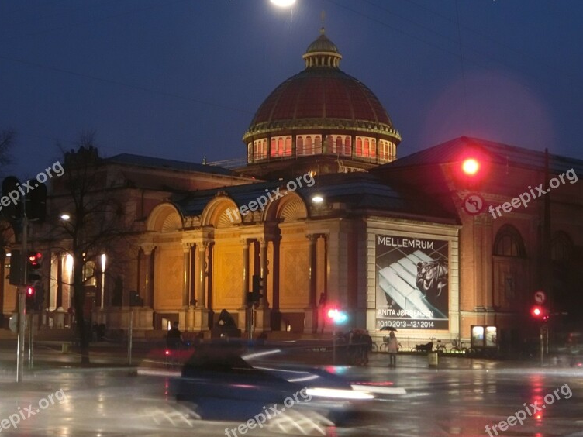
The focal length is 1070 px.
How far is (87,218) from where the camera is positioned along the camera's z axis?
6420 cm

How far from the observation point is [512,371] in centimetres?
4492

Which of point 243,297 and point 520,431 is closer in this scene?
point 520,431

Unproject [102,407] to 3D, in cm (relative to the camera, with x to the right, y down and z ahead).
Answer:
(-440, 442, 2489)

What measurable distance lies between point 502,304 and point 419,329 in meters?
8.71

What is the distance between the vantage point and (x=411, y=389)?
33267 millimetres

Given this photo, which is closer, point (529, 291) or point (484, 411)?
point (484, 411)

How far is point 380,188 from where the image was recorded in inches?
2747

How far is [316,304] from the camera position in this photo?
66.6 m

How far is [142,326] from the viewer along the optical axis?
7677 centimetres

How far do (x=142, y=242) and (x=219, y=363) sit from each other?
188ft

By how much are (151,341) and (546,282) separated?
81.4 ft

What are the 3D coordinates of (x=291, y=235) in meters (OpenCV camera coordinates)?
(-0.03, 1.13, 69.31)

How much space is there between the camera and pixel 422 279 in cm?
6741

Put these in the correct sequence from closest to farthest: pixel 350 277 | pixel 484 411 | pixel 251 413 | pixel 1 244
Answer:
pixel 251 413 → pixel 484 411 → pixel 1 244 → pixel 350 277

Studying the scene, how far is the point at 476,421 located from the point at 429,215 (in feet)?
153

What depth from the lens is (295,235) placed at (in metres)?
68.9

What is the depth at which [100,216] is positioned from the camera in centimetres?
7426

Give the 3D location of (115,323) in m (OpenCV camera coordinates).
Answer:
(-12.79, 7.65, 77.69)

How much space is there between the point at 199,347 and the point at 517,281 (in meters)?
55.2

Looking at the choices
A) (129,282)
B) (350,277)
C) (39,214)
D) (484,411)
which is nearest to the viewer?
(484,411)

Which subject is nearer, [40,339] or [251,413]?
[251,413]

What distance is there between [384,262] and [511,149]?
18.4 m
